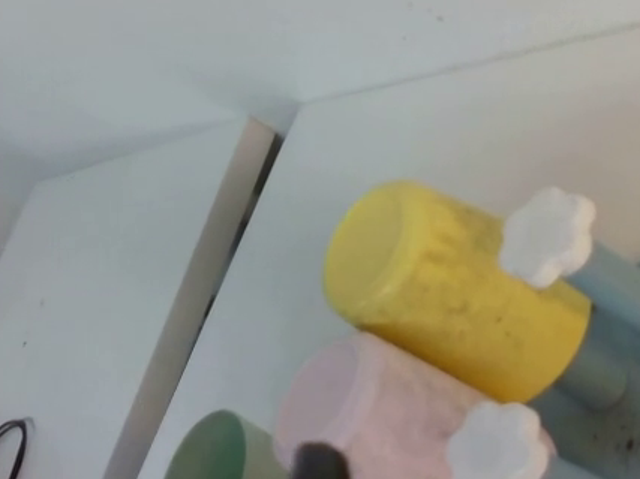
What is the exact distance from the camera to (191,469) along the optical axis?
50.5 cm

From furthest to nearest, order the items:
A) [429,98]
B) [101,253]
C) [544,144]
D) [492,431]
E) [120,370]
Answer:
[101,253], [120,370], [429,98], [544,144], [492,431]

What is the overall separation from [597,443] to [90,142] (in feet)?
2.804

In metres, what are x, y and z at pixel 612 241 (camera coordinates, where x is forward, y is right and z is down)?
(0.463, 0.145, 0.001)

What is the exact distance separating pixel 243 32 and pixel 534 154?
272 millimetres

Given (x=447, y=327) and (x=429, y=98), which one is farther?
(x=429, y=98)

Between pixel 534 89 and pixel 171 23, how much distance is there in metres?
0.314

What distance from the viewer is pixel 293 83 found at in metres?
0.760

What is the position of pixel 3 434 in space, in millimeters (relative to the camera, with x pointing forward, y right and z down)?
(987, -355, 220)

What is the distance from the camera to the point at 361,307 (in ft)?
1.091

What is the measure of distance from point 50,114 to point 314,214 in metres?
0.513

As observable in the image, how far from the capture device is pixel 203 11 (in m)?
0.700

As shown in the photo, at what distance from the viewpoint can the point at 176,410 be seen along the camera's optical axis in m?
0.706

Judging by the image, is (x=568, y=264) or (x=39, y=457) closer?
(x=568, y=264)

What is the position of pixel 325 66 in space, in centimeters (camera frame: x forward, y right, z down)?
(71.1, 0.4, -13.5)

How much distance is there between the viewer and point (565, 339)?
35.5 centimetres

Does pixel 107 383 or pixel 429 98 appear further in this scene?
pixel 107 383

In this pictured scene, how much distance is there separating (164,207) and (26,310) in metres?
0.305

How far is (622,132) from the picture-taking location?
0.496m

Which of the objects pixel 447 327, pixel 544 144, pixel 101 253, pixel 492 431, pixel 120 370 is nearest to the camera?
pixel 492 431

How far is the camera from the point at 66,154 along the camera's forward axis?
1.208 metres

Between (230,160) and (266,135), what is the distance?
1.79 inches

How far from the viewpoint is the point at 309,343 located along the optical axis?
0.621 m
